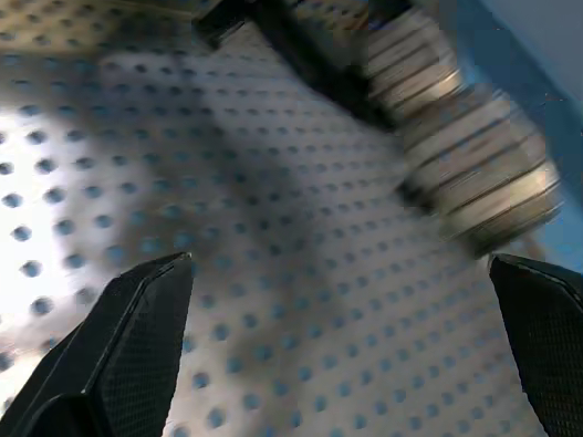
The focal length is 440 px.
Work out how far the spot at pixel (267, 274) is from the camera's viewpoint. roughly 21.1 cm
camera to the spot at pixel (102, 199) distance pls roughly 18.8 cm
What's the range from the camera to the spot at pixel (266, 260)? roughly 21.5 cm
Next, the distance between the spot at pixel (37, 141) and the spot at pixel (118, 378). roughly 16.2 cm
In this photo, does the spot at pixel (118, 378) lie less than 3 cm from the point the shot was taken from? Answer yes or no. no
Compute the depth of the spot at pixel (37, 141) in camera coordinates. roughly 18.8 cm
